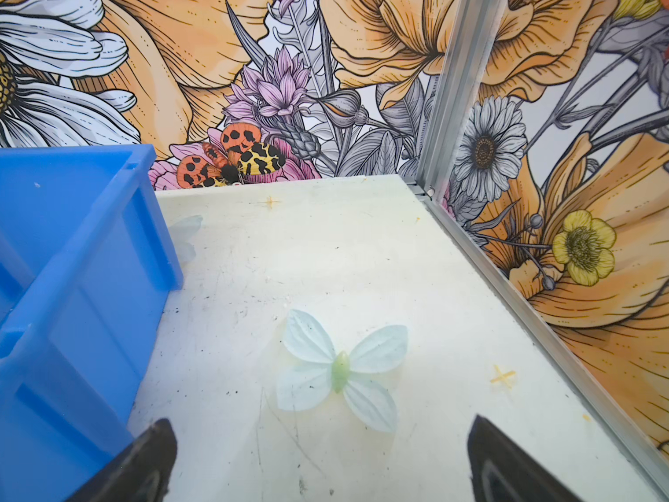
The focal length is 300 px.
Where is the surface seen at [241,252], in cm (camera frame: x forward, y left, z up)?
(31.5, 10.1, -0.2)

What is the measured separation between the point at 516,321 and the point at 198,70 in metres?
0.422

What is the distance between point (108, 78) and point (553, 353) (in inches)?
21.36

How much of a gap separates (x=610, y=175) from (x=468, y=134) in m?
0.187

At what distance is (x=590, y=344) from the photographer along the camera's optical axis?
292mm

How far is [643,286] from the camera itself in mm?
248

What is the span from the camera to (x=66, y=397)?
118 mm

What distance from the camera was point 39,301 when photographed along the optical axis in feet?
0.365

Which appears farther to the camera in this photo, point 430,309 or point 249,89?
point 249,89

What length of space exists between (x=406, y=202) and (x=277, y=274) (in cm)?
20.3

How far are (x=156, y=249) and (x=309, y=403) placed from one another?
168 millimetres

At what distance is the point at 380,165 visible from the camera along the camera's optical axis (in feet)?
1.576

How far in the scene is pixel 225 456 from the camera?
0.178 m

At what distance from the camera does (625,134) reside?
0.251 metres

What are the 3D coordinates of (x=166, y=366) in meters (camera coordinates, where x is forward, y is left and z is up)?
(0.217, 0.128, -0.082)

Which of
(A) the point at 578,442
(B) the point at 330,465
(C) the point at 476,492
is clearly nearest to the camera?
(C) the point at 476,492

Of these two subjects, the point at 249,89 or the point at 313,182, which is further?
the point at 313,182

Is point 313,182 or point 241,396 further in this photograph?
point 313,182

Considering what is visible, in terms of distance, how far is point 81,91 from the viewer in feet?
1.096

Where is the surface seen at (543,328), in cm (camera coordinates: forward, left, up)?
(32.3, -22.2, -7.7)

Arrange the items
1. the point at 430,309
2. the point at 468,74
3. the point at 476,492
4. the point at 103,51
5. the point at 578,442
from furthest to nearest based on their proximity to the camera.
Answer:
the point at 468,74 → the point at 103,51 → the point at 430,309 → the point at 578,442 → the point at 476,492

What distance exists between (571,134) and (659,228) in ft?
0.350

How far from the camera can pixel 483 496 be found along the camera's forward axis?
0.277ft
